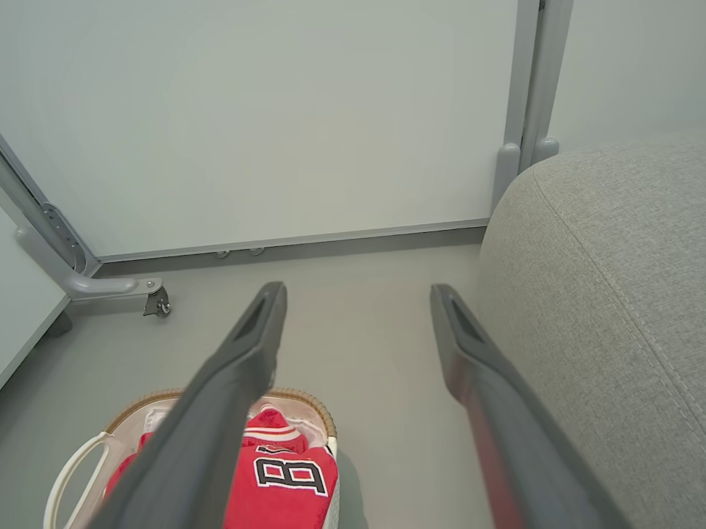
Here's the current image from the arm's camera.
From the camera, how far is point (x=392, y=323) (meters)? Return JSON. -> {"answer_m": 0.680}
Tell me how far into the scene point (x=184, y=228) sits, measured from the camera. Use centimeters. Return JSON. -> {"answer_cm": 80.0}
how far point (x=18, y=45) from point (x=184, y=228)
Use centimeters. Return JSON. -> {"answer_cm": 41.4}
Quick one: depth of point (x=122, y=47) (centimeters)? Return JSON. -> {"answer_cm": 56.5}
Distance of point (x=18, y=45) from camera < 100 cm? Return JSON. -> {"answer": true}
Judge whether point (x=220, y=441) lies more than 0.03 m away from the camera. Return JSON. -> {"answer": true}
